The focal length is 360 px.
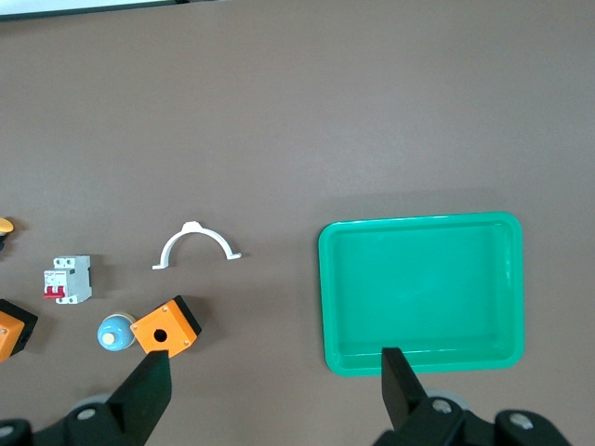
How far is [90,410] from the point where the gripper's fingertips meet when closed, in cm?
7.8

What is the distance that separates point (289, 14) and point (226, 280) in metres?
0.461

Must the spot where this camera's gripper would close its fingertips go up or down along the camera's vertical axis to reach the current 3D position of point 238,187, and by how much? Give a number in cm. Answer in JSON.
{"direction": "up", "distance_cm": 12.3}

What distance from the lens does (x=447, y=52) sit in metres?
0.590

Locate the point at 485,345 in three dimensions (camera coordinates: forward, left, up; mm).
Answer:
(620, -323, -210)

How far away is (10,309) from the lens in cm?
62.7

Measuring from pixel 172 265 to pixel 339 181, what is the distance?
12.78 inches

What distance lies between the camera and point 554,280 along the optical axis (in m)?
0.612

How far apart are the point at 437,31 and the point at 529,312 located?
1.649 feet

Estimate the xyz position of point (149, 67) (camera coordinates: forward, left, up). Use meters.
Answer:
(0.604, 0.255, 0.266)

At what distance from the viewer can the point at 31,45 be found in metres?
0.606

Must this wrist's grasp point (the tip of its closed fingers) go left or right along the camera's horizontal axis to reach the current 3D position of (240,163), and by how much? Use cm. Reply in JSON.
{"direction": "left", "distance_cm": 9.0}

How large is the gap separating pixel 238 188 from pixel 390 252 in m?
0.281

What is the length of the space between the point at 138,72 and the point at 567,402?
36.87 inches

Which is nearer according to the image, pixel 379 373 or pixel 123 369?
pixel 379 373

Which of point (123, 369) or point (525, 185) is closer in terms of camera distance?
point (525, 185)

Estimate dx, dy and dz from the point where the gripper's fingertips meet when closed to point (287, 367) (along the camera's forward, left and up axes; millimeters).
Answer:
(472, 10, -194)

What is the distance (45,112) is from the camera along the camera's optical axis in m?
0.614

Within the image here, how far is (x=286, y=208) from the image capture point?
2.021 feet

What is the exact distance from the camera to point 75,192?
62.3cm

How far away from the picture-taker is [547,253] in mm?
609

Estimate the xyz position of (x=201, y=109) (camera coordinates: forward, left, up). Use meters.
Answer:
(0.607, 0.167, 0.195)

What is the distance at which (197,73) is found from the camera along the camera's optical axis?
60.3 centimetres

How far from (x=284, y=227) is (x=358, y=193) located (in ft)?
0.450
